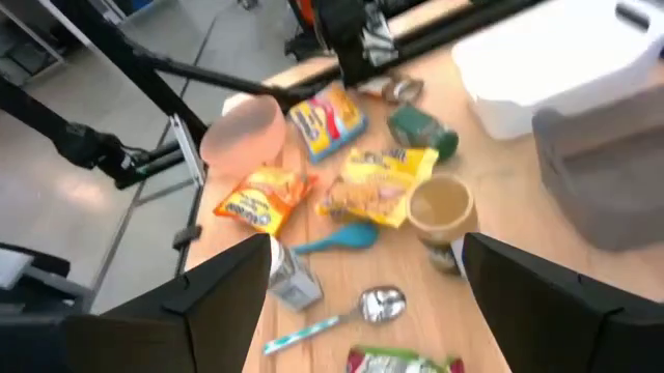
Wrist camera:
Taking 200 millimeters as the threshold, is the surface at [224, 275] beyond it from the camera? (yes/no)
No
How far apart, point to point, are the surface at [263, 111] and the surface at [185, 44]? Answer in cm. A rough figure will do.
417 centimeters
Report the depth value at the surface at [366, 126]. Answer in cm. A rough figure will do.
56 centimeters
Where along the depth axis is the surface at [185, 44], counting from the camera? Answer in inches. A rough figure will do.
161 inches
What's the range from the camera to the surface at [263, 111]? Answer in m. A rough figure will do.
0.65 meters
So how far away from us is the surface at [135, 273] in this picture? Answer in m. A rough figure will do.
2.00 meters
